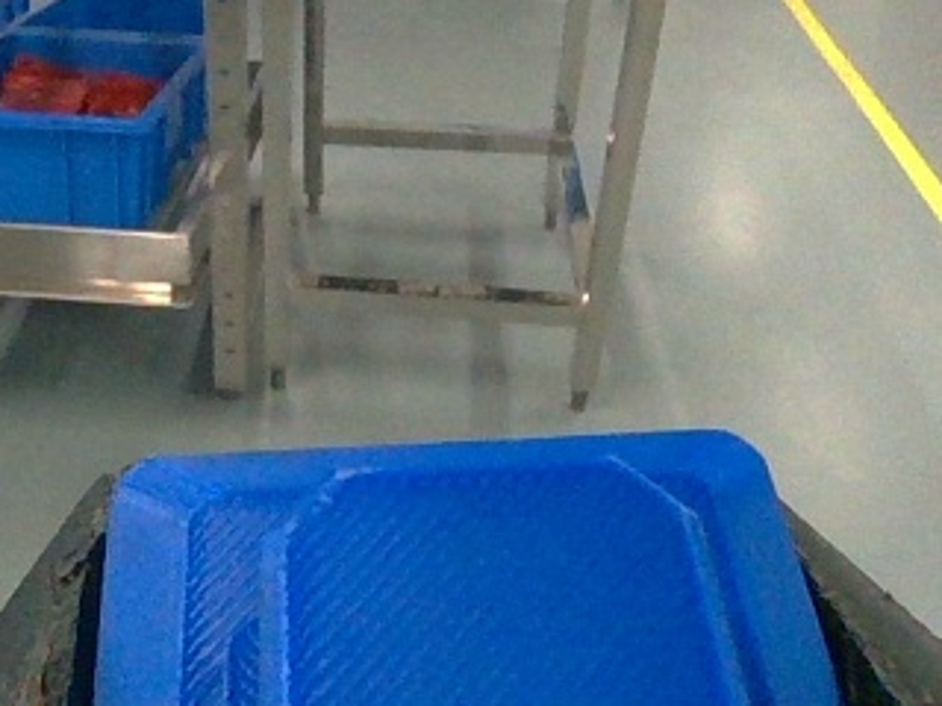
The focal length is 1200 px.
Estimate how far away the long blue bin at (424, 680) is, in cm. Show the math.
True size: about 4.5 cm
Opposite edges: (98, 680), (834, 680)
Apparent size = 834 - 98 = 736 px
Depth = focal length * true size / apparent size = 1200 * 4.5 / 736 = 7.3 cm
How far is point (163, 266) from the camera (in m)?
1.57
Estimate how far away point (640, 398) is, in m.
1.87
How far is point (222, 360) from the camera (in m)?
1.81
